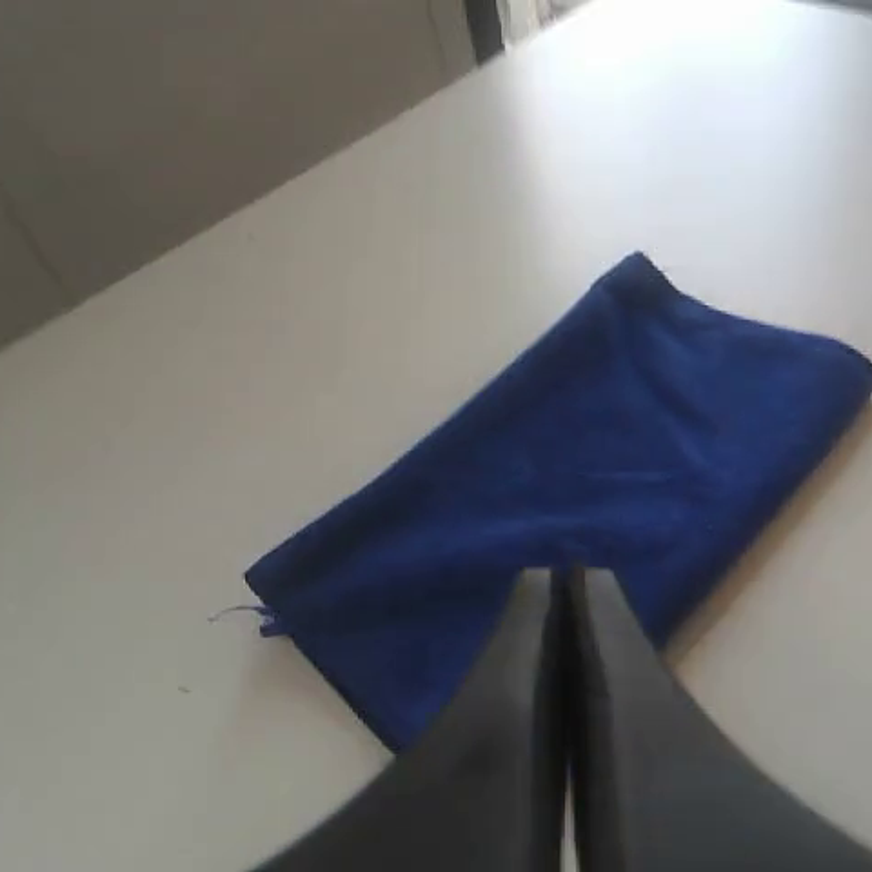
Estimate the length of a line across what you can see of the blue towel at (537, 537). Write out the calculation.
True size ≈ 29.1 cm
Edge pixels: (345, 697), (787, 331)
Size in pixels = √((787 − 345)² + (697 − 331)²) = 574 px
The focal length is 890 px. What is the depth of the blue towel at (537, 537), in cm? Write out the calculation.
Depth = focal length × true size ÷ size in pixels = 890 × 29.1 ÷ 574 = 45.1 cm
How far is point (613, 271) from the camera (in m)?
0.533
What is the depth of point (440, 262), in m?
0.618
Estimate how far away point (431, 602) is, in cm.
40.7
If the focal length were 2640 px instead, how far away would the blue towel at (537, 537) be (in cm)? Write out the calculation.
Depth = focal length × true size ÷ size in pixels = 2640 × 29.1 ÷ 574 = 133.8 cm
